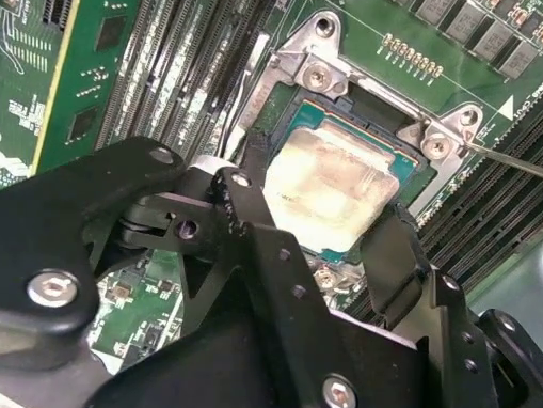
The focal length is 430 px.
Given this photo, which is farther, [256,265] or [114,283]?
[114,283]

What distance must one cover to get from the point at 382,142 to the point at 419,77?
0.077 ft

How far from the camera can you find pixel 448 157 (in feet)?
0.463

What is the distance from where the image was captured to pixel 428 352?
0.089 meters

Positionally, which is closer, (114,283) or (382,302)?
(382,302)

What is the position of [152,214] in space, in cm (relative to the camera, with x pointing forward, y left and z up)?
(9.8, 2.7, -0.2)

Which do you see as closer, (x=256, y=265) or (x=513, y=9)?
(x=256, y=265)

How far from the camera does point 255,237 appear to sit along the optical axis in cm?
8.9

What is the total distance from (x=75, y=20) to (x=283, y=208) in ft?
0.276

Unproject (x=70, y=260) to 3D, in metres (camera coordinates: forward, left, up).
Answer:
(0.066, 0.031, -0.009)

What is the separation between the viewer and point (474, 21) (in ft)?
0.389

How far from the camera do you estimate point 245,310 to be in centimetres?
7.8

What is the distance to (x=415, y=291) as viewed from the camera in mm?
114

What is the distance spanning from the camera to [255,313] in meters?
0.077

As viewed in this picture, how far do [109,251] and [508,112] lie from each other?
0.416 ft

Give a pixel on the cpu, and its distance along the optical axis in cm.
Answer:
(330, 181), 14.5 cm

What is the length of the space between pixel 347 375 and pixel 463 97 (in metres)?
0.104

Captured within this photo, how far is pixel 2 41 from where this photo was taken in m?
0.135
